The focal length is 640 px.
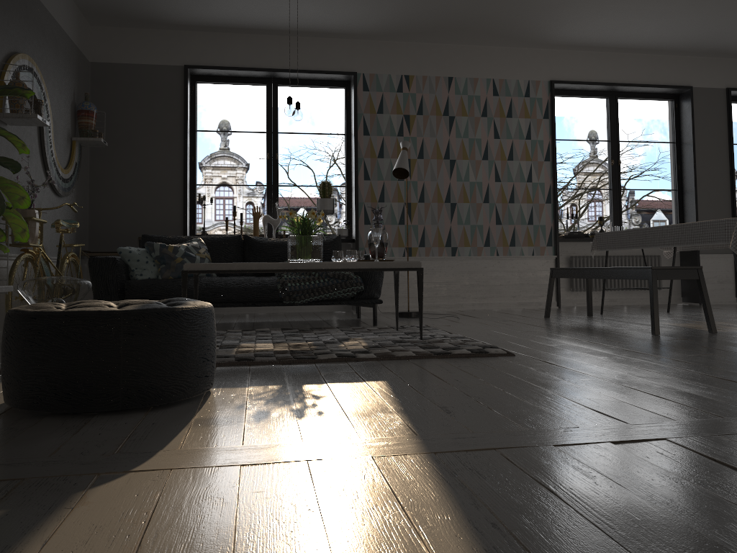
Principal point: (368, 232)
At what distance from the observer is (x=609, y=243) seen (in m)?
5.90

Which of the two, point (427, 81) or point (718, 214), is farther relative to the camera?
point (718, 214)

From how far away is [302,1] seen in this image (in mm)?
6014

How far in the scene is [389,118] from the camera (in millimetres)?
7043

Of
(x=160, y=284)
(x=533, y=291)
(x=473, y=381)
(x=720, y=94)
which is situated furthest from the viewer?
(x=720, y=94)

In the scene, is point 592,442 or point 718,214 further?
point 718,214

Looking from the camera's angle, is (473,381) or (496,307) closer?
(473,381)

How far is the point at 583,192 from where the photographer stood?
1091 cm

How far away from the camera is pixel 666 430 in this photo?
1.76m

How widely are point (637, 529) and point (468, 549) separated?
1.02 ft

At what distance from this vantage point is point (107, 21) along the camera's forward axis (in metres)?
6.46

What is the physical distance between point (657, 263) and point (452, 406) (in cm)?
643

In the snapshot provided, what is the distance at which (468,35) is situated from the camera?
6.95 metres

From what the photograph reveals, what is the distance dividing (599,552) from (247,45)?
6544mm

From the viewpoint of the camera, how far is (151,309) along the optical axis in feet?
6.95

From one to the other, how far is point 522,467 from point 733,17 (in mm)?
6696

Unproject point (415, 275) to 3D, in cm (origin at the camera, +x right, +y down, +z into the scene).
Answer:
(52, 47, 698)

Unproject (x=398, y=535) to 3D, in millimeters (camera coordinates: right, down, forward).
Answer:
(51, 519, 1093)

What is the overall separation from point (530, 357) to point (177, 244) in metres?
3.21

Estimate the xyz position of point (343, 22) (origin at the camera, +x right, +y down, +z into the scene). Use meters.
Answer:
(-0.26, -2.16, 6.55)

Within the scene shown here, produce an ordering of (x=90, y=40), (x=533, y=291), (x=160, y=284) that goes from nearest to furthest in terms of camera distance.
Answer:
1. (x=160, y=284)
2. (x=90, y=40)
3. (x=533, y=291)

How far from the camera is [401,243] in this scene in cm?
698

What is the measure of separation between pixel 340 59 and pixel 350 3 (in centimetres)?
95
